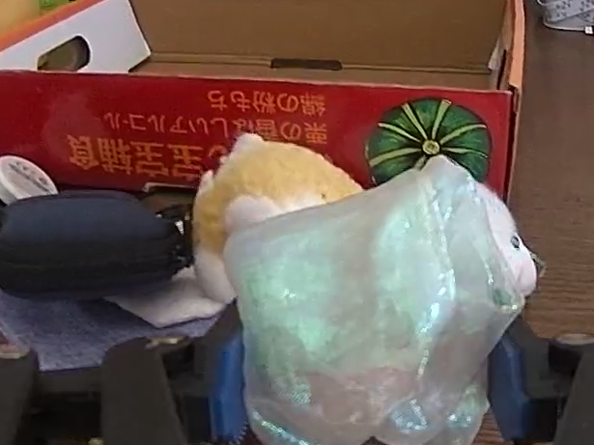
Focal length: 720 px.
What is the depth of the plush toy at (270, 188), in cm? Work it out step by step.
True size ≈ 5.5 cm
Edge pixels: (193, 255), (314, 151)
Apparent size = √((314 - 193)² + (255 - 151)²) = 160 px
Depth = focal length × true size / apparent size = 720 × 5.5 / 160 = 24.8 cm
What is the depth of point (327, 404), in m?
0.11
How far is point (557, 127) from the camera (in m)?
0.46
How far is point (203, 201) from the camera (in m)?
0.24
